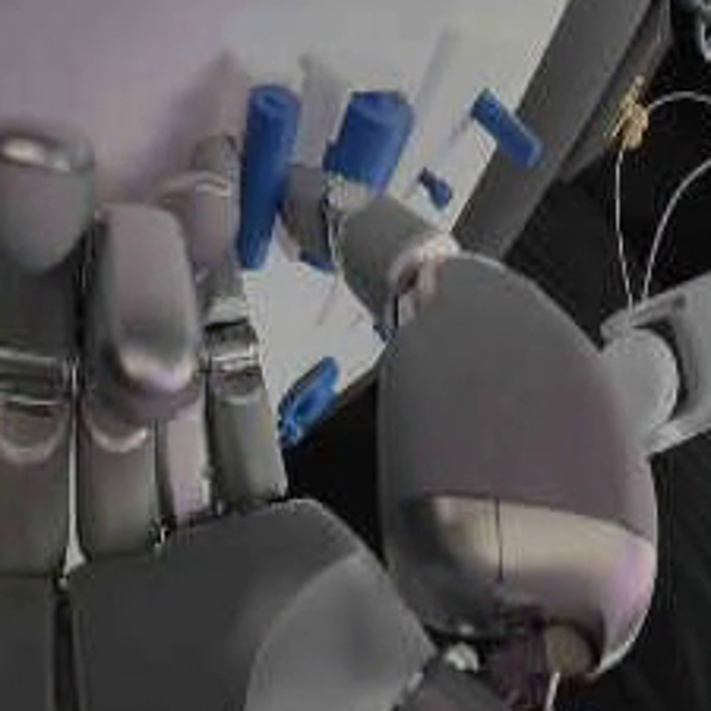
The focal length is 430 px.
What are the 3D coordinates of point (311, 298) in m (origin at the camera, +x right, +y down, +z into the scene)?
(-0.026, -0.027, 0.249)

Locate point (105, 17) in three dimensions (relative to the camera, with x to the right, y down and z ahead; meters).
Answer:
(-0.056, -0.061, 0.072)

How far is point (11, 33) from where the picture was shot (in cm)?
5.8

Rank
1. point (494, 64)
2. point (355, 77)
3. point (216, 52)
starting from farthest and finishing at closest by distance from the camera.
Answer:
1. point (494, 64)
2. point (355, 77)
3. point (216, 52)

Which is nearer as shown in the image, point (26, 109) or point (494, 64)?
point (26, 109)

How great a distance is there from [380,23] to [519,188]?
0.416m

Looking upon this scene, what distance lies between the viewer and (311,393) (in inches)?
13.67

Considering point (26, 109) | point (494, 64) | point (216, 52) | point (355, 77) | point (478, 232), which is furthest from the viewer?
point (478, 232)

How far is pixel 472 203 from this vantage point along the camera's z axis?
15.11 inches

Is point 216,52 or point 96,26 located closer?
point 96,26

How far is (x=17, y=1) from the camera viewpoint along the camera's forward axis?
2.16 inches

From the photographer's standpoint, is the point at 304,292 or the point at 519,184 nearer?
the point at 304,292

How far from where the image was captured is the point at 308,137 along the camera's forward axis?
14.1 centimetres

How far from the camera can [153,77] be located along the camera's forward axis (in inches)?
3.60

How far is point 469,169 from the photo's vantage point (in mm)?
306

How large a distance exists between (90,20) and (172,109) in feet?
0.111

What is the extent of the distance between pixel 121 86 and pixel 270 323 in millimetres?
151

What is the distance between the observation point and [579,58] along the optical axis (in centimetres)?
36.3

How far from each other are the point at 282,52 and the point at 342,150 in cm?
3.2

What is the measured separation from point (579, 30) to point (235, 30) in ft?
1.171

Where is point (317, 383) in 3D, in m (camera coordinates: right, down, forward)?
(-0.030, 0.018, 0.344)

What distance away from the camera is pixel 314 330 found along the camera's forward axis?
0.291 metres
